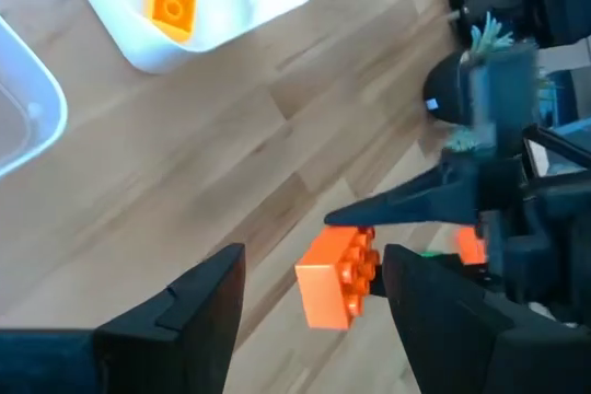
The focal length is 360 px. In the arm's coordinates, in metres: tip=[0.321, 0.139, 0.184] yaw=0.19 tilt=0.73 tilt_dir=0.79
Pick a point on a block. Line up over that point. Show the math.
Block: at (335, 278)
Spot straight below the gripper: (149, 234)
Gap right in the picture ≈ 0.047 m
Gap up in the picture ≈ -0.016 m
Picture right, in the arm's axes = (cos(yaw), sin(yaw)) = (cos(0.19), sin(0.19)) = (0.982, 0.189)
Picture up, in the arm's axes = (-sin(yaw), cos(yaw)) = (-0.189, 0.982)
Move = gap right · picture right + gap up · picture up = 0.047 · (0.982, 0.189) + (-0.016) · (-0.189, 0.982) = (0.049, -0.007) m
New position = tip + move = (0.321, 0.139) + (0.049, -0.007) = (0.370, 0.132) m
Distance to move = √(0.049² + (-0.007)²) = 0.049 m
Lined up already (within 0.02 m)? 0.049 ≥ 0.02, so no
